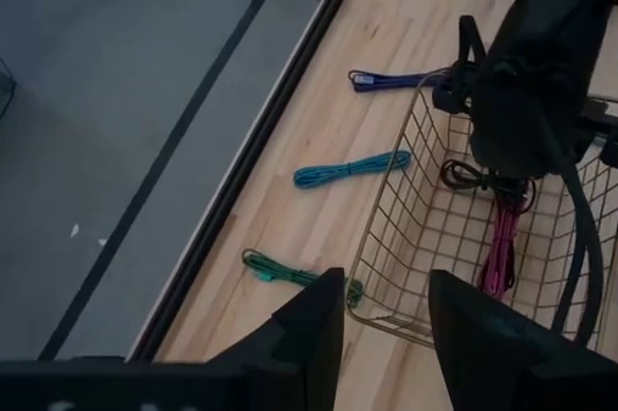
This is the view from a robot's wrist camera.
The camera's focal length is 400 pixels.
forward distance from the jaw tips along the gripper's pointing direction to the basket at (x=428, y=230): 15 inches
lateral move to align with the basket at (x=428, y=230): Right: 3 inches
